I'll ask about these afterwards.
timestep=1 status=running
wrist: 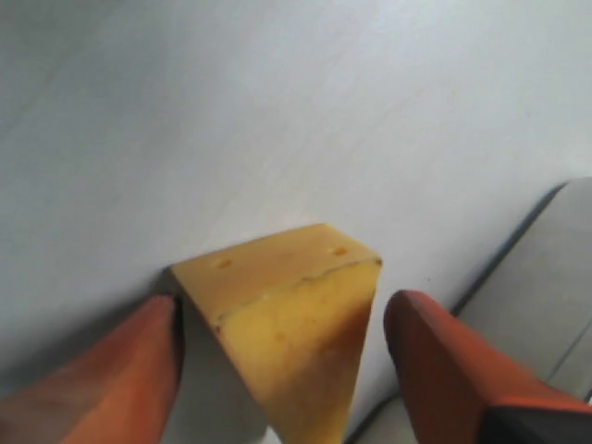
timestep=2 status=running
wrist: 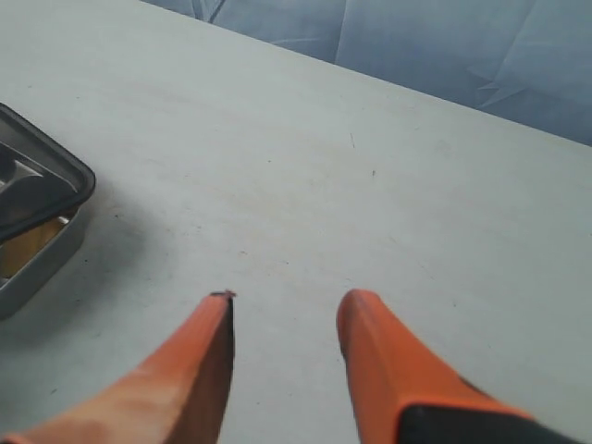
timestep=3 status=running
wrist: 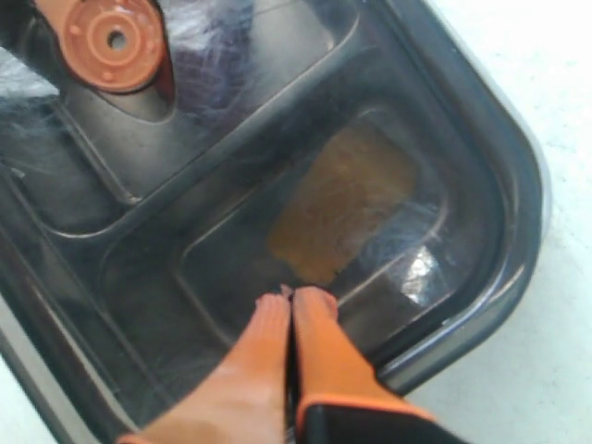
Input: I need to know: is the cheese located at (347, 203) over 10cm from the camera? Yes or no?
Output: yes
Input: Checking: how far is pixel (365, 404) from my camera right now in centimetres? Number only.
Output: 6.9
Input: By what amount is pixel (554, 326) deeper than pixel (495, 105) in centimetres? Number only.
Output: 6.0
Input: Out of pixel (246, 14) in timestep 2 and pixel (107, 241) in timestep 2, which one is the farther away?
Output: pixel (246, 14) in timestep 2
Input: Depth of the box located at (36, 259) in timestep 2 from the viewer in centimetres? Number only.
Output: 40.6
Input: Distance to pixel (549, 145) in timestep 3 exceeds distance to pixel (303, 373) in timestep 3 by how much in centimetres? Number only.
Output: 10.8
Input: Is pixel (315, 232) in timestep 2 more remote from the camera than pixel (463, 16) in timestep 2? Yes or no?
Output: no
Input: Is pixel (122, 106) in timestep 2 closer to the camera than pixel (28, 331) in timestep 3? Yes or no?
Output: no
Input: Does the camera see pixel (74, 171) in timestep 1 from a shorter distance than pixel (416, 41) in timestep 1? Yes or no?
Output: yes
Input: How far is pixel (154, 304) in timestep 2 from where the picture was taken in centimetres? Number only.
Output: 45.1
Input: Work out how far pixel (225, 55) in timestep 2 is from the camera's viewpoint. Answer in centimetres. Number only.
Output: 67.7
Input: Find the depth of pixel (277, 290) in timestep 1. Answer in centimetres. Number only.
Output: 10.7
